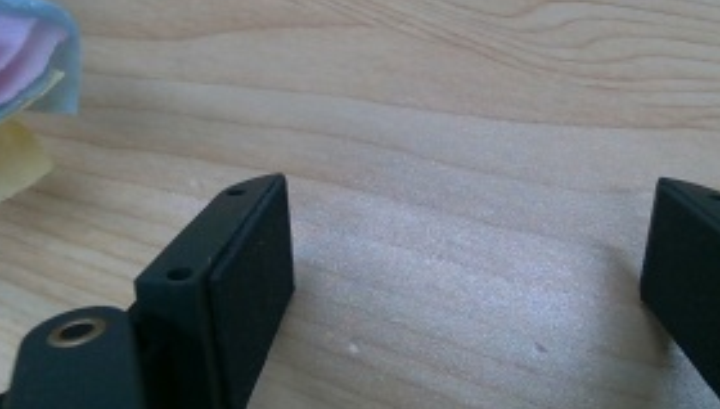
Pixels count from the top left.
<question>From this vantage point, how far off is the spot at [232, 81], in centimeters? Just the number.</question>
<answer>13.1</answer>
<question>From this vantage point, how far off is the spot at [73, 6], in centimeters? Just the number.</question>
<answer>14.7</answer>
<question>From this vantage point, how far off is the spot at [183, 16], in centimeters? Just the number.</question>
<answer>14.2</answer>
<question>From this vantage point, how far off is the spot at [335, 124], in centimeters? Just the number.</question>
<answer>12.3</answer>
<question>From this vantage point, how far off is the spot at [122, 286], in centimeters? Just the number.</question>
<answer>11.0</answer>
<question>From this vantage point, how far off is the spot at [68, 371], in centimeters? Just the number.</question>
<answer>5.9</answer>
